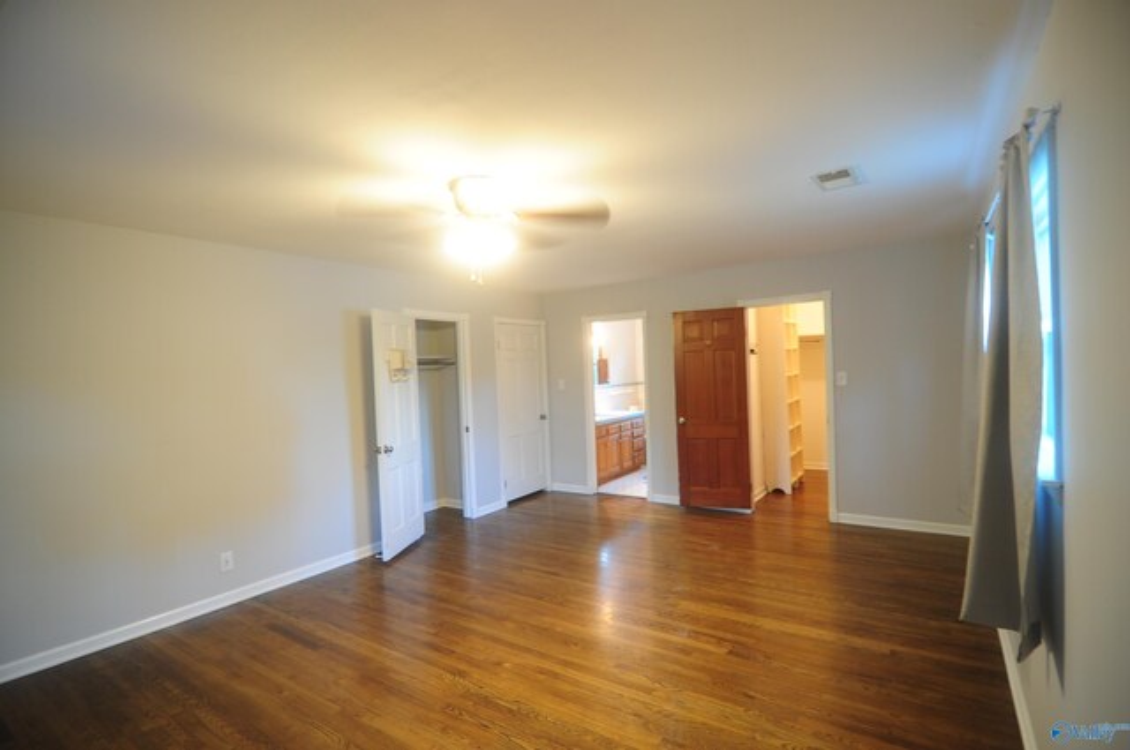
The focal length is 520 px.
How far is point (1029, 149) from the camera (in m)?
1.518
